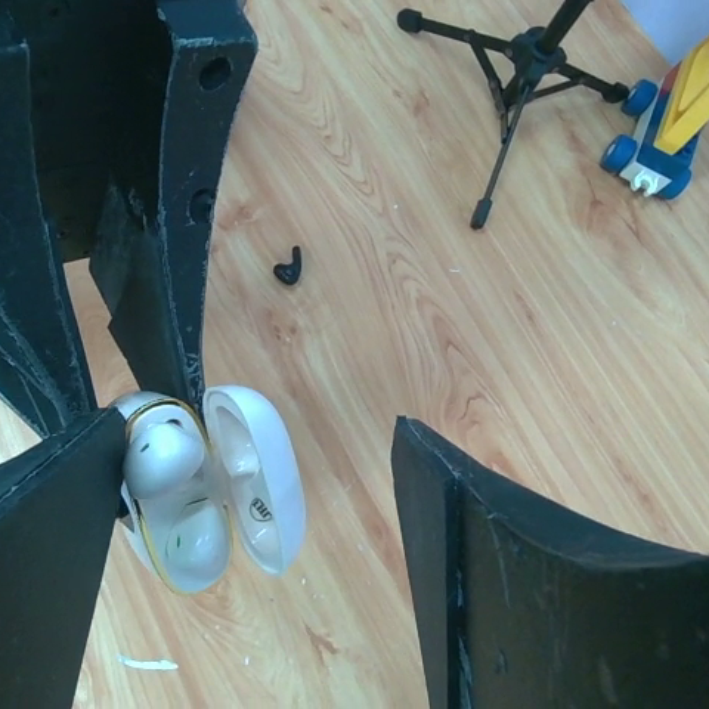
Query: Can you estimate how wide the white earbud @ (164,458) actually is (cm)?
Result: 1.9 cm
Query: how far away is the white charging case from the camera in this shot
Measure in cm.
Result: 16.1 cm
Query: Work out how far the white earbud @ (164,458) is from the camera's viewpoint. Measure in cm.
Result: 14.8 cm
